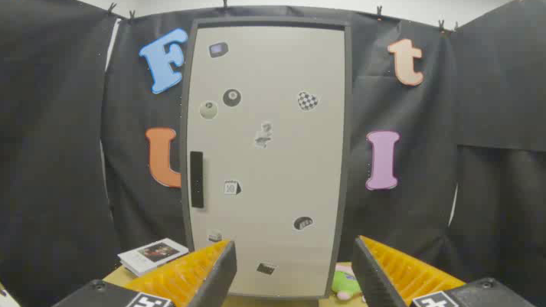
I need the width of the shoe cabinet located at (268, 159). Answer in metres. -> The span of the shoe cabinet located at (268, 159) from edge to edge is 0.39 metres.
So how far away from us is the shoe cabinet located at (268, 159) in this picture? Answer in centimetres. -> The camera is separated from the shoe cabinet located at (268, 159) by 54 centimetres.
